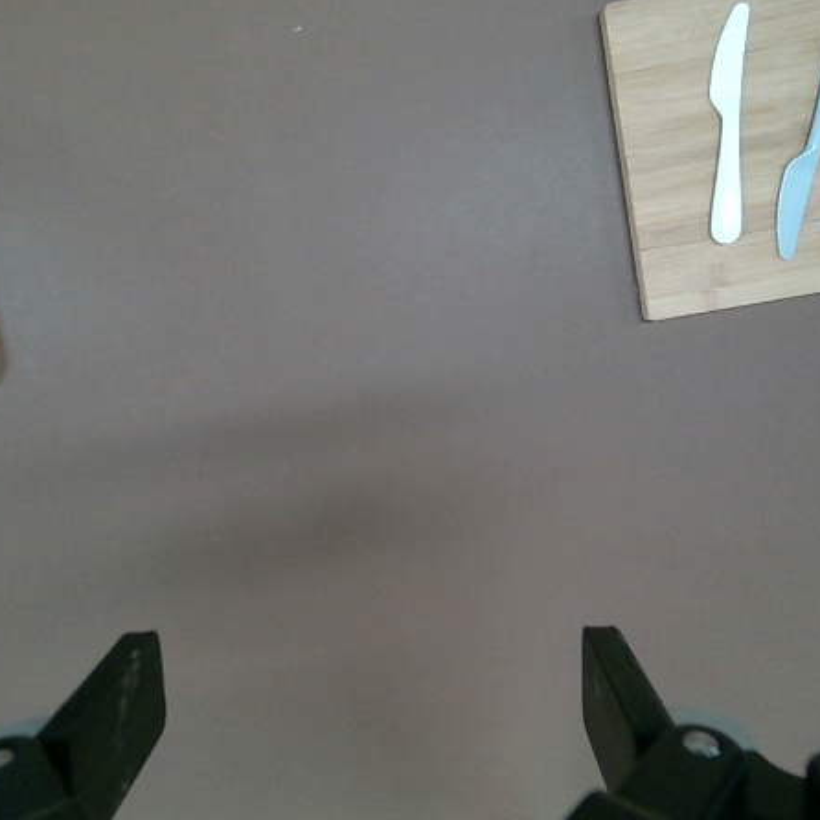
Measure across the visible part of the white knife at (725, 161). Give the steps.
Physical size ≈ 16.8 cm
Edge pixels: (722, 243), (731, 13)
Size in pixels = √((731 - 722)² + (243 - 13)²) = 230 px
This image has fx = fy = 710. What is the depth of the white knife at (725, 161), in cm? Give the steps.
Distance = focal length · physical size / size in pixels = 710 · 16.8 / 230 = 51.9 cm
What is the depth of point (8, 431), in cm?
59.5
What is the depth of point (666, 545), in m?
0.587
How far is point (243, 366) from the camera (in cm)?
58.1
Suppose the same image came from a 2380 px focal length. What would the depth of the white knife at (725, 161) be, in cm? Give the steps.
Distance = focal length · physical size / size in pixels = 2380 · 16.8 / 230 = 173.8 cm
